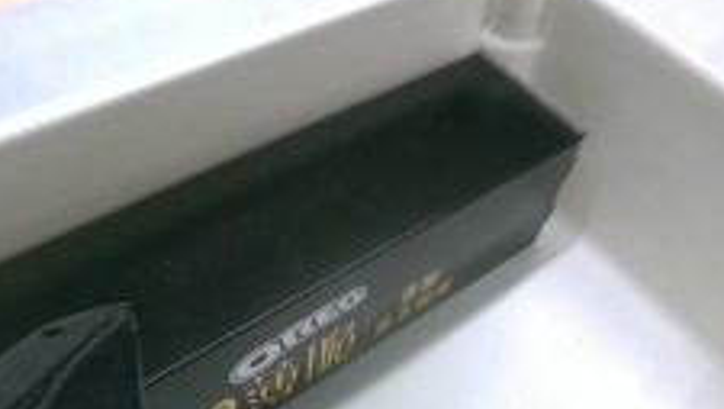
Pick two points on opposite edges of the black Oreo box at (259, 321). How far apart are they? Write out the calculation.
Actual span ≈ 7.3 cm
Opposite edges: (194, 174), (296, 404)
Apparent span = √((296 − 194)² + (404 − 174)²) = 252 px
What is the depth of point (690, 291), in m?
0.233
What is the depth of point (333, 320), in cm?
18.7
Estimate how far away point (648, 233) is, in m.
0.236
